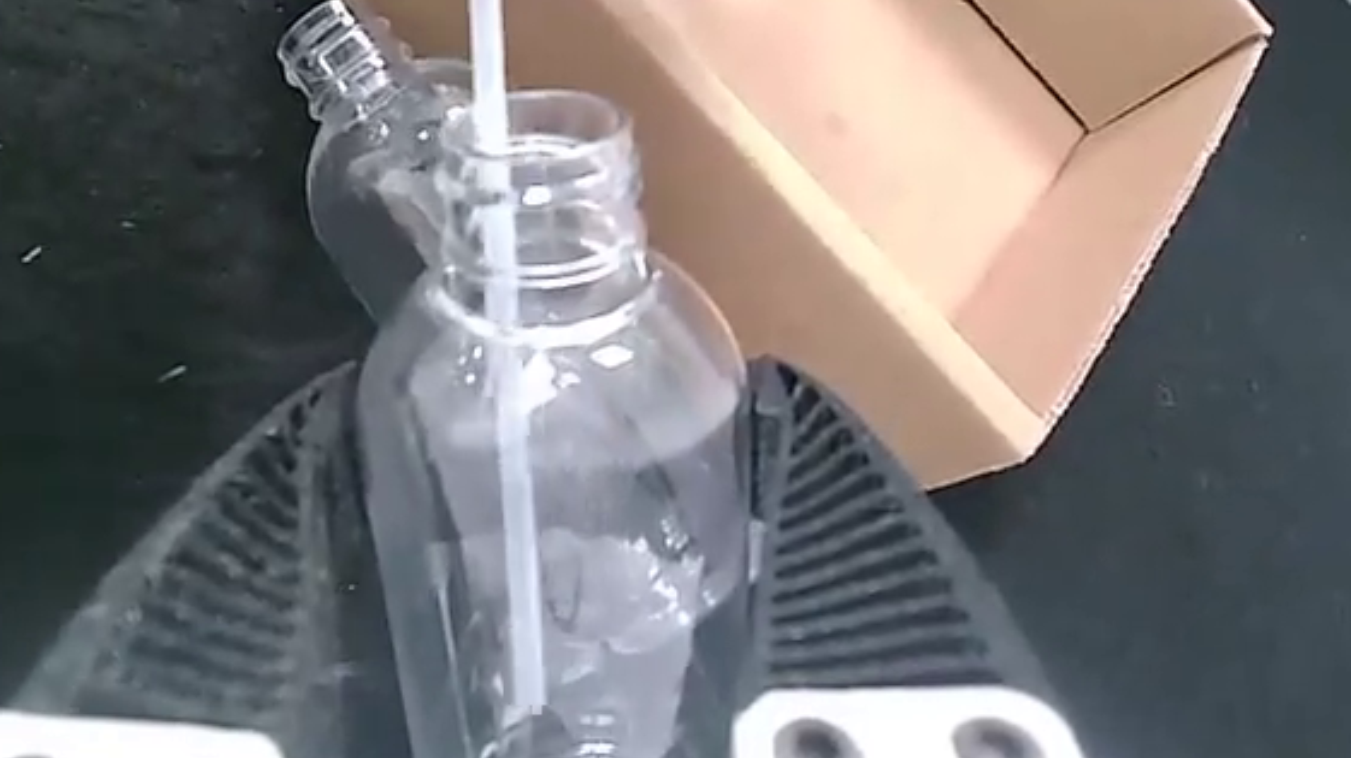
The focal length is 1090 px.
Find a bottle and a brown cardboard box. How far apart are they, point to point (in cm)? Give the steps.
Bottle: pixel (632, 376), depth ≈ 11.5 cm
Brown cardboard box: pixel (935, 111), depth ≈ 26.6 cm
Offset in the image plane ≈ 9.4 cm
Depth offset = 26.6 − 11.5 = 15.1 cm
Distance = √(offset in the image plane² + depth offset²) = √(9.4² + 15.1²) = 17.8 cm
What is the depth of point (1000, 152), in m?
0.27
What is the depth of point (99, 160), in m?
0.18
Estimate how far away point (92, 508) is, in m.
0.16
